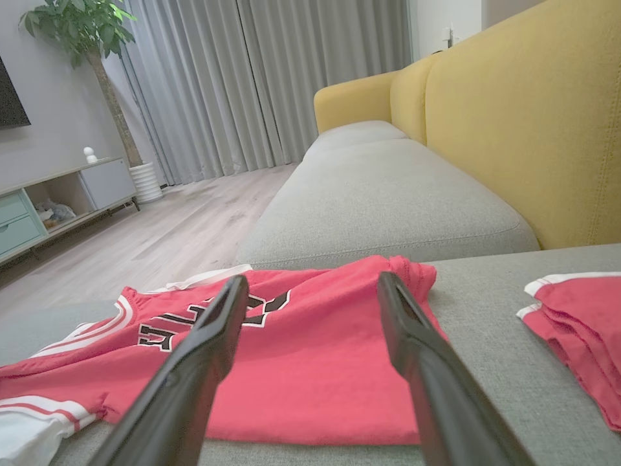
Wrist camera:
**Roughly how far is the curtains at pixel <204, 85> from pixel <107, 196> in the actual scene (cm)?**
163.3 centimetres

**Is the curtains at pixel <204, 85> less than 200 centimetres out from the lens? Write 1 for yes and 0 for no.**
0

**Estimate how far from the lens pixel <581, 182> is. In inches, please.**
18.0 inches

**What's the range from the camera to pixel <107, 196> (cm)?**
253.3 centimetres

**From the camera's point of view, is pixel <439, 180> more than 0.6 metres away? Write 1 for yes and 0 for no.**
1

